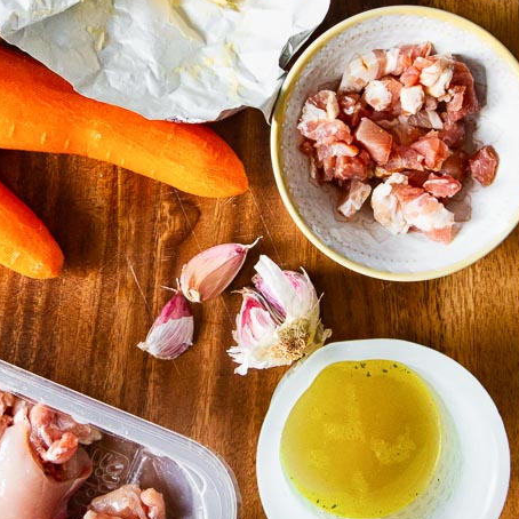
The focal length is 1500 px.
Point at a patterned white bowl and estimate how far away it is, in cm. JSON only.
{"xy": [492, 129], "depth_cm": 67.3}
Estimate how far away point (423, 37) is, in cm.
66.9
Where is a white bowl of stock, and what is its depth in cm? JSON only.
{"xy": [436, 479], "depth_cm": 68.1}
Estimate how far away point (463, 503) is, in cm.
66.7
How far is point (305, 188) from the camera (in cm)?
67.1
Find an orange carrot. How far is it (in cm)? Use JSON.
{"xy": [55, 116], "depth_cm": 69.0}
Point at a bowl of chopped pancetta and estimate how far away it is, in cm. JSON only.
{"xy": [406, 143], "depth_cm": 67.2}
